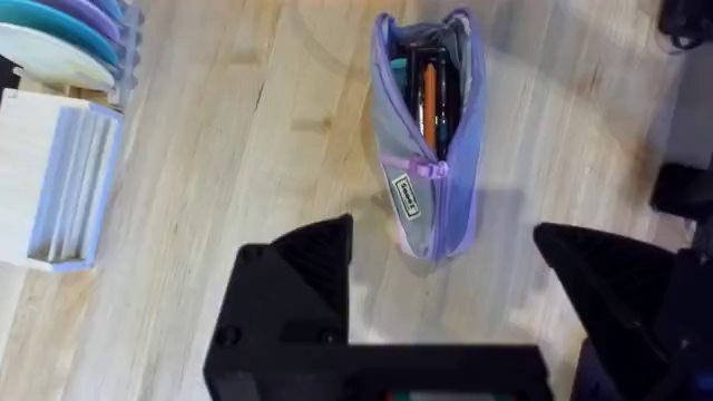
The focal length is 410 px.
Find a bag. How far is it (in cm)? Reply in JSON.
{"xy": [431, 183], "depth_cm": 32.9}
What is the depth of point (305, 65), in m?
0.449
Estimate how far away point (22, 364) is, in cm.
47.5
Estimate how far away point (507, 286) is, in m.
0.396
